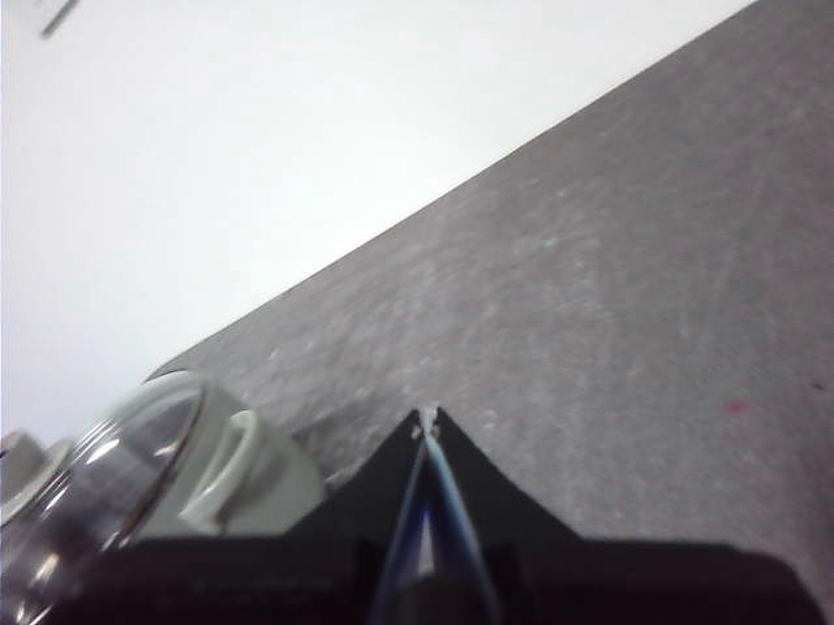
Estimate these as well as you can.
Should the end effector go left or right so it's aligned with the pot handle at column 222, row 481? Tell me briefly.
Left, judging by the image.
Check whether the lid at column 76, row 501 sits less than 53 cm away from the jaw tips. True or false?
True.
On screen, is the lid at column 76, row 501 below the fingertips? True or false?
True.
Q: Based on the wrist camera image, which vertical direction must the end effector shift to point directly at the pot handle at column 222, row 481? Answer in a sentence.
The gripper should go down.
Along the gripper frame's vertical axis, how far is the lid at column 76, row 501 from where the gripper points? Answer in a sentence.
It's 21.7 cm down in the gripper's frame.
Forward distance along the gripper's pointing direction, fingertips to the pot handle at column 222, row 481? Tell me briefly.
Around 14.1 cm to go.
